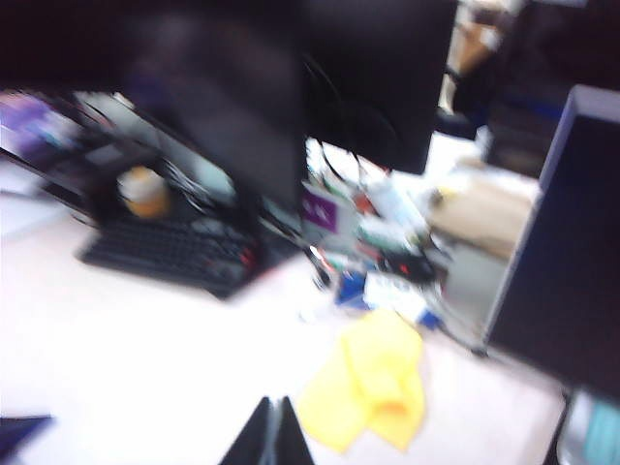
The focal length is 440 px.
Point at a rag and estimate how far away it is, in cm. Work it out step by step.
Location: (373, 393)
Edges: (329, 358), (421, 421)
Size in the image = sqrt((421 - 329)^2 + (421 - 358)^2) = 112 px
Actual size ≈ 16.9 cm
Distance from the camera = focal length * actual size / size in the image = 440 * 16.9 / 112 = 66.4 cm
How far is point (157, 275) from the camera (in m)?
0.855
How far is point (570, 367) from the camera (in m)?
0.477
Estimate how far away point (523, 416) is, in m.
0.649
